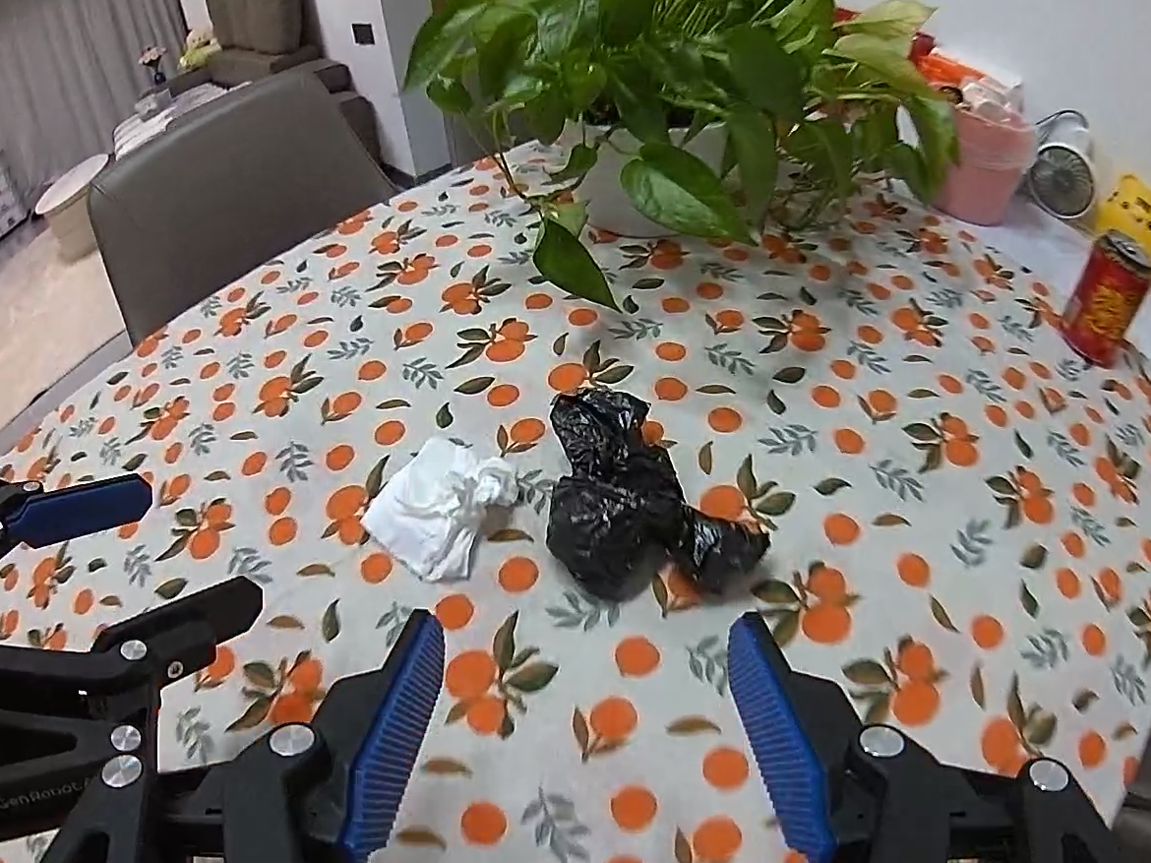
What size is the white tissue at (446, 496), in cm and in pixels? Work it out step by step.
True span ~ 7.3 cm
Endpoints: (404, 563), (475, 452)
Span in the image = sqrt((475 - 404)**2 + (563 - 452)**2) = 132 px
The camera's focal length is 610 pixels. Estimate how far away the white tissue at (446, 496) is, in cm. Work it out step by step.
Depth = focal length * true span / span in the image = 610 * 7.3 / 132 = 33.7 cm
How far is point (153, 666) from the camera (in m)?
0.11
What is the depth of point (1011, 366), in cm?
38.1
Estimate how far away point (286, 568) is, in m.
0.32
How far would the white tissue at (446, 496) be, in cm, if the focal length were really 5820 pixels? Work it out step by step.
Depth = focal length * true span / span in the image = 5820 * 7.3 / 132 = 321.9 cm
